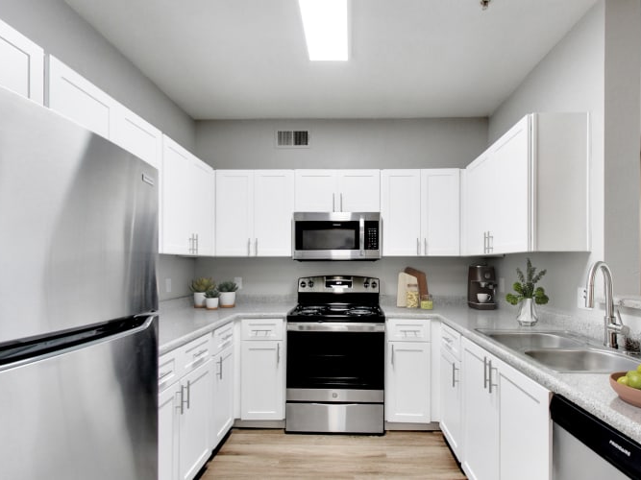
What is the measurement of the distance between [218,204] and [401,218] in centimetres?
169

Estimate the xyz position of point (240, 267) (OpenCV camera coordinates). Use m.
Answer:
(-0.80, 0.28, 3.64)

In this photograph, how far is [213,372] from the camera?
2.46m

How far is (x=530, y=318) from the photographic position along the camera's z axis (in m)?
2.22

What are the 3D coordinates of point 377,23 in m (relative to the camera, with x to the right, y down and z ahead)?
(0.35, -1.31, 2.12)

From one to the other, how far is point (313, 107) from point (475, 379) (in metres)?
2.61

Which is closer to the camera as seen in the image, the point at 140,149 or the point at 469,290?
the point at 140,149

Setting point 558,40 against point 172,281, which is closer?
point 558,40

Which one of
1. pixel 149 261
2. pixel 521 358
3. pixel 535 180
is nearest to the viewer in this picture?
pixel 149 261

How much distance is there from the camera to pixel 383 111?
3.37m

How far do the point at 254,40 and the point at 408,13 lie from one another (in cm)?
99

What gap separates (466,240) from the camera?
3.03 metres

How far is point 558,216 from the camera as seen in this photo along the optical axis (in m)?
1.92

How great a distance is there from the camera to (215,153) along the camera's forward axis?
12.2 feet

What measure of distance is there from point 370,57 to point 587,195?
1639 mm

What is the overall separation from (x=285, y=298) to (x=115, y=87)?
221 cm

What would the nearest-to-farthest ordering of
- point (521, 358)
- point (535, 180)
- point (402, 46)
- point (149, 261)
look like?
point (149, 261), point (521, 358), point (535, 180), point (402, 46)

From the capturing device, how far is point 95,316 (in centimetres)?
85

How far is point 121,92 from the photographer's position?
2.53 meters

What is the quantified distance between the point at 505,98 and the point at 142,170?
3088 millimetres

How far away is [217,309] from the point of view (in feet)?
10.3

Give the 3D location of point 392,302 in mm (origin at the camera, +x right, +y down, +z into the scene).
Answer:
(721, 622, 3462)

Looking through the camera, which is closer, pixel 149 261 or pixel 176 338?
pixel 149 261
